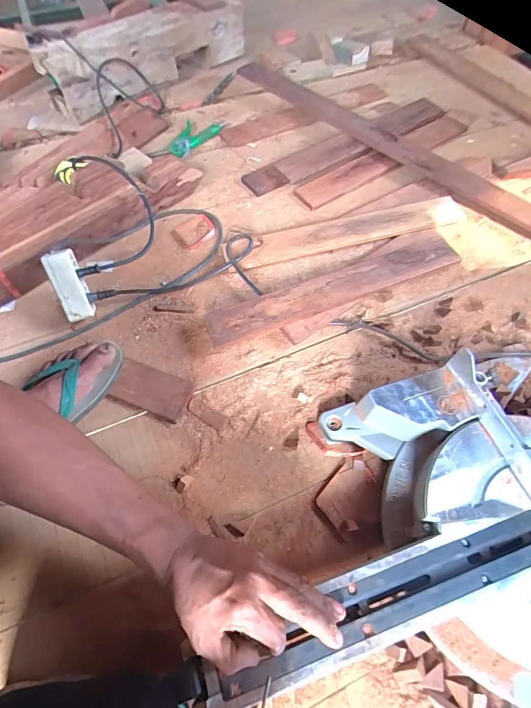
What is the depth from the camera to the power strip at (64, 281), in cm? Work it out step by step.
Edge pixels: (54, 251), (83, 320)
True size parallel to the image plane ≈ 11.9 cm
Size in the image = √((83 - 54)² + (320 - 251)²) = 75 px
Focal length ≈ 370 px
Depth = focal length · true size / size in the image = 370 · 11.9 / 75 = 58.7 cm
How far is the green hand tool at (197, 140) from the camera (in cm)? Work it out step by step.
Edge pixels: (174, 156), (222, 123)
True size parallel to the image plane ≈ 14.0 cm
Size in the image = √((222 - 174)² + (156 - 123)²) = 58 px
Depth = focal length · true size / size in the image = 370 · 14.0 / 58 = 89.3 cm
